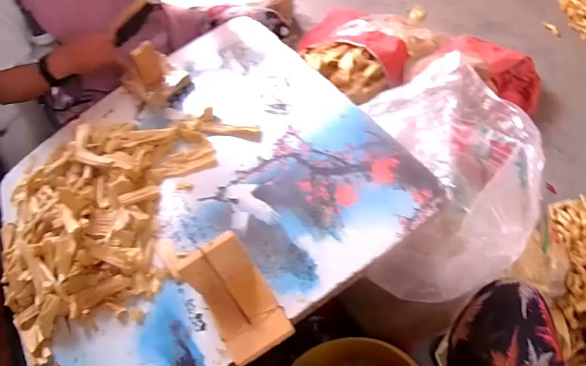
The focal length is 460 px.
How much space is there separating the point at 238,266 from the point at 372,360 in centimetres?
38.9

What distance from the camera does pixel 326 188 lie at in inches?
22.34

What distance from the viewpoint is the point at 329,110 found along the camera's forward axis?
2.102ft

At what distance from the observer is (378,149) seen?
1.925 feet

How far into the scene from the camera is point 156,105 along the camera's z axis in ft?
2.455

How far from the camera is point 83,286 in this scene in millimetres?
552

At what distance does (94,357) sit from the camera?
0.507 metres

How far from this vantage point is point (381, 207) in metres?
0.530

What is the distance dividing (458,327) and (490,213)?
0.181 metres

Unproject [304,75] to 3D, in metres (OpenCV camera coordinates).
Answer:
(0.015, -0.168, 0.708)

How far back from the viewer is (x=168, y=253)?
0.563 m

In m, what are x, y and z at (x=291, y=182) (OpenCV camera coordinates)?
(-0.002, -0.001, 0.584)

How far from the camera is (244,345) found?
465 mm

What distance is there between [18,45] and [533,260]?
1.071 metres

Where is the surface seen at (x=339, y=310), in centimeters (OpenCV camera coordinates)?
(9.2, 26.7, 93.8)

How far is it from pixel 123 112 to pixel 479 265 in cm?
62.0

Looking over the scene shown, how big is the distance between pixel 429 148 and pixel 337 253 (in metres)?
0.224
